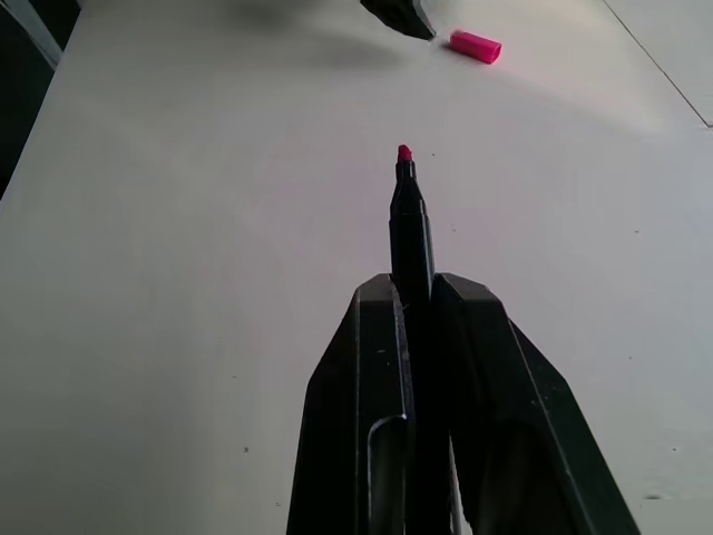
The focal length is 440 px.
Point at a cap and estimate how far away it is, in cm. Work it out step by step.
Pixel: (477, 46)
Edge pixels: (450, 39), (498, 54)
Apparent size = sqrt((498 - 450)^2 + (54 - 39)^2) = 50 px
True size ≈ 3.4 cm
Distance from the camera = focal length * true size / apparent size = 440 * 3.4 / 50 = 29.9 cm
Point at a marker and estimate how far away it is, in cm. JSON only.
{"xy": [410, 217], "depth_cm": 9.5}
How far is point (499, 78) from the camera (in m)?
0.279
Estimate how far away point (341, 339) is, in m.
0.070
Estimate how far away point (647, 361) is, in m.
0.178
